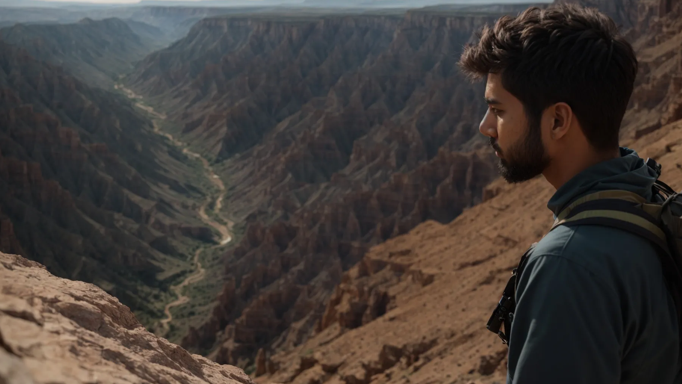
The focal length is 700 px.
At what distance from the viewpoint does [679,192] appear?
9.29ft

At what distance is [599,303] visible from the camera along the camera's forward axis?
247cm

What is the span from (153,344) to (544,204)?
24.8 meters

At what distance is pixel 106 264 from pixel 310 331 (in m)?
20.5

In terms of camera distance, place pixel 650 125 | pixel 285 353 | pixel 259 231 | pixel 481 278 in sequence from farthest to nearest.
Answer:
pixel 259 231
pixel 650 125
pixel 285 353
pixel 481 278

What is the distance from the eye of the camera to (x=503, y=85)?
296 cm

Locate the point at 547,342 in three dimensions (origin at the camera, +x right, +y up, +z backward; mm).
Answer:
(732, -533, -2477)

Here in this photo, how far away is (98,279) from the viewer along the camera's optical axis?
43.9m

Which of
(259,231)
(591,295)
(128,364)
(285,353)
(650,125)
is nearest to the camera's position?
(591,295)

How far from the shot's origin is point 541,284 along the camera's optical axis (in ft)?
8.28

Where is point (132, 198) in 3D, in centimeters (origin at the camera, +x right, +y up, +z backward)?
(-1837, -57, -6186)

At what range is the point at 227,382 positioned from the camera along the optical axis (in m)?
4.12

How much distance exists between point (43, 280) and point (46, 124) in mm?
57398

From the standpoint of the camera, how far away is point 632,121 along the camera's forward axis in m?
44.9

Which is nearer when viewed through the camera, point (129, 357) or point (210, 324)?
point (129, 357)

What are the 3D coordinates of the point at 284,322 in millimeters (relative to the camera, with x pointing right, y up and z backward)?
(-2804, -6517, -34997)

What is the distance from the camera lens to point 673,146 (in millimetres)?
23147

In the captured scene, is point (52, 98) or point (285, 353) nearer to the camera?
point (285, 353)

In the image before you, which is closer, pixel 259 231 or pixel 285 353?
pixel 285 353

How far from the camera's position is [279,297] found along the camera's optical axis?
36.5 m

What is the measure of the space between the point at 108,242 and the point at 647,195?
49672 mm

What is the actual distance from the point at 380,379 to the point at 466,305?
156 inches

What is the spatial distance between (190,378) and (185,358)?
22.1 inches
